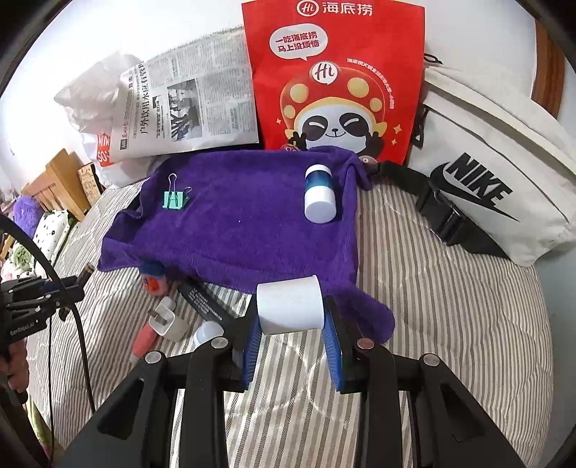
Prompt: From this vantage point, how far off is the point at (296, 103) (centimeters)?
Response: I'd say 26 cm.

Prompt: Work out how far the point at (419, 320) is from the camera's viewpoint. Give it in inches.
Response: It's 7 in away.

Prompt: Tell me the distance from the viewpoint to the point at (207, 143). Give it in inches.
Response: Close to 13 in.

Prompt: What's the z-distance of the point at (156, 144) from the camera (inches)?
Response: The point at (156, 144) sits about 12 in away.

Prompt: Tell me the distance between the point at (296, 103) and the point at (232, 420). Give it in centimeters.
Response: Close to 37 cm.

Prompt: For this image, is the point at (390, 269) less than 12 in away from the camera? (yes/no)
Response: Yes.

